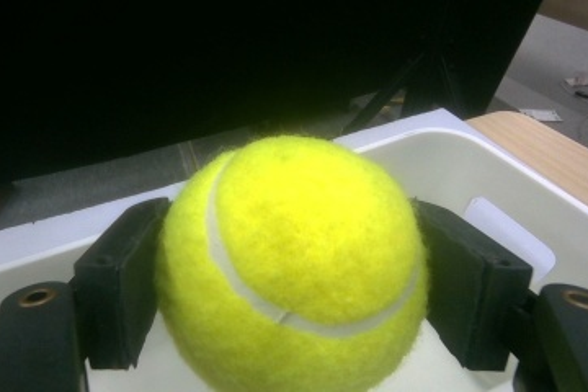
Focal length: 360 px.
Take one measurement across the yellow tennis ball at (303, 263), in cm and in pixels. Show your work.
True span ~ 6.1 cm
Edge pixels: (157, 263), (423, 263)
Span in the image = 423 - 157 = 266 px
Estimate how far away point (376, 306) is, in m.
0.07
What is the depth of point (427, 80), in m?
1.27
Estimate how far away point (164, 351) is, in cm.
19.1
